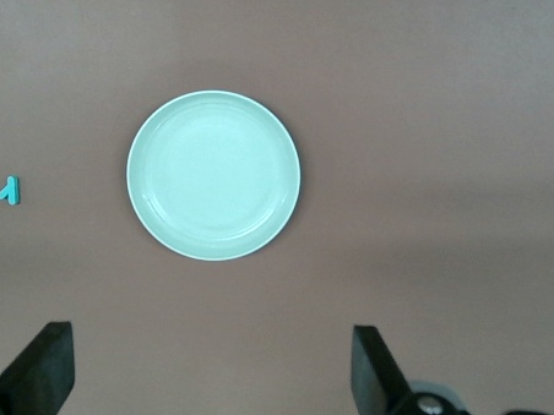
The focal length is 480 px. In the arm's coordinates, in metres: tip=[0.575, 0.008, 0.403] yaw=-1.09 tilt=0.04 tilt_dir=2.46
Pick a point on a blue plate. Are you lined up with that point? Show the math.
Blue plate: at (213, 162)
Spot straight below the gripper: (249, 169)
Offset right in the picture ~ -0.041 m
Offset up in the picture ~ 0.009 m
Picture right, in the arm's axes = (cos(yaw), sin(yaw)) = (cos(-1.09), sin(-1.09)) = (0.462, -0.887)
Picture up, in the arm's axes = (-sin(yaw), cos(yaw)) = (0.887, 0.462)
Move = offset right * picture right + offset up * picture up = -0.041 * (0.462, -0.887) + 0.009 * (0.887, 0.462) = (-0.011, 0.041) m
Goal = tip + move = (0.575, 0.008) + (-0.011, 0.041) = (0.564, 0.049) m
Distance to move = sqrt((-0.011)**2 + 0.041**2) = 0.042 m
Lined up (within 0.02 m)? 0.042 >= 0.02, so no
